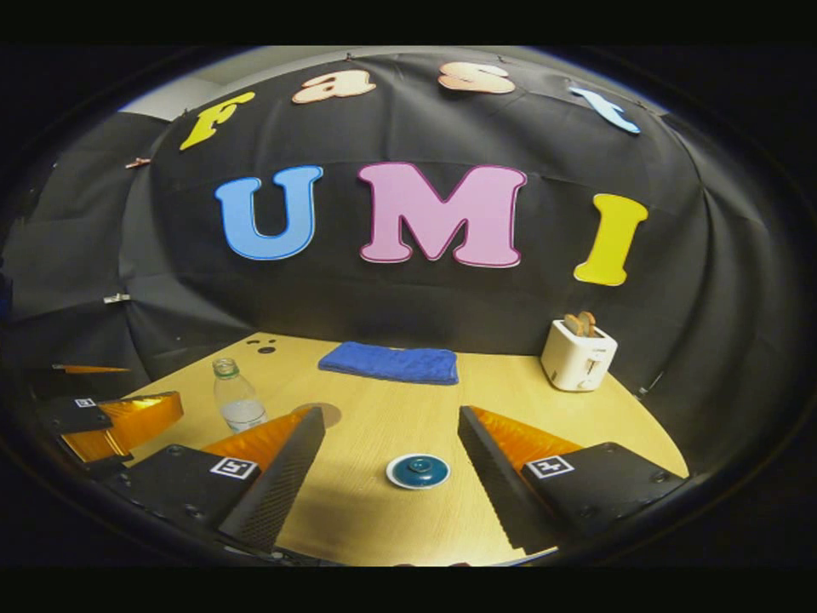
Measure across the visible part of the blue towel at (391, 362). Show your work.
Physical size ≈ 36.6 cm
Edge pixels: (324, 357), (455, 368)
Apparent size = √((455 - 324)² + (368 - 357)²) = 131 px
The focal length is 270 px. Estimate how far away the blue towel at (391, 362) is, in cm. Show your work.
Distance = focal length × physical size / apparent size = 270 × 36.6 / 131 = 75.4 cm
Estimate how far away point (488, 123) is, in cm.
48.9
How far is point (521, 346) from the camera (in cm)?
76.3
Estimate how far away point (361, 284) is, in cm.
75.5
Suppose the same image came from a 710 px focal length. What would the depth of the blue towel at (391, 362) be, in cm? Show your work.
Distance = focal length × physical size / apparent size = 710 × 36.6 / 131 = 198.4 cm
